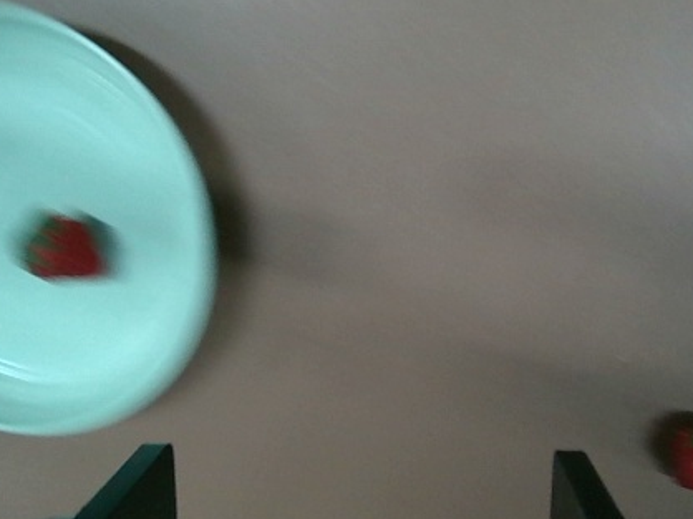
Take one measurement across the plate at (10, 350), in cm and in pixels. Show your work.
Real size ≈ 19.4 cm
Opposite edges: (42, 15), (42, 433)
Size in the image = 433 - 15 = 418 px
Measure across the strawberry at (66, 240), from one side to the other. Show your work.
Real size ≈ 2.7 cm
Opposite edges: (66, 216), (66, 276)
Size in the image = 276 - 216 = 60 px
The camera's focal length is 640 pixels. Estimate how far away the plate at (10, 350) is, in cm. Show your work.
Depth = focal length × real size / size in the image = 640 × 19.4 / 418 = 29.7 cm
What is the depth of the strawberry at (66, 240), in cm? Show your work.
Depth = focal length × real size / size in the image = 640 × 2.7 / 60 = 28.8 cm
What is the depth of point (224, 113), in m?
0.291
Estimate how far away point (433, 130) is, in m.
0.286
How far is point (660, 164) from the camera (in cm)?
28.2
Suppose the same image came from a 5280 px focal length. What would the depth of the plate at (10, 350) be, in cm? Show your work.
Depth = focal length × real size / size in the image = 5280 × 19.4 / 418 = 245.1 cm
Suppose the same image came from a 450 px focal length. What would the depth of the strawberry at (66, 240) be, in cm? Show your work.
Depth = focal length × real size / size in the image = 450 × 2.7 / 60 = 20.2 cm
